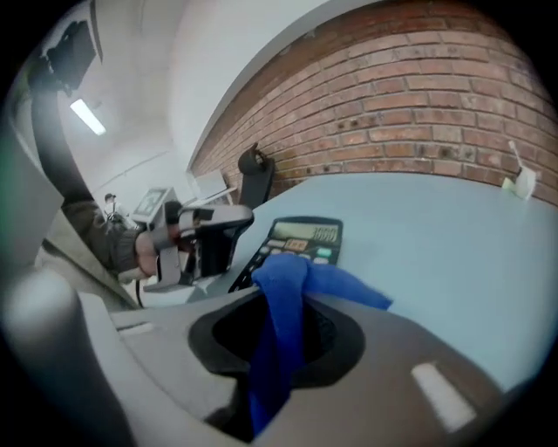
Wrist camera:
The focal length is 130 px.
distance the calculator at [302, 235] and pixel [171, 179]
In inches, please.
145.8 in
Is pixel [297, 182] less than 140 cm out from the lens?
yes
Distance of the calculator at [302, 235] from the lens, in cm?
18.1 cm
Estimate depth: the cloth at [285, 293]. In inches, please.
3.5 in
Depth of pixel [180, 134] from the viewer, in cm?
167.1 cm
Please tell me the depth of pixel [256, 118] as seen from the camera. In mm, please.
730 mm
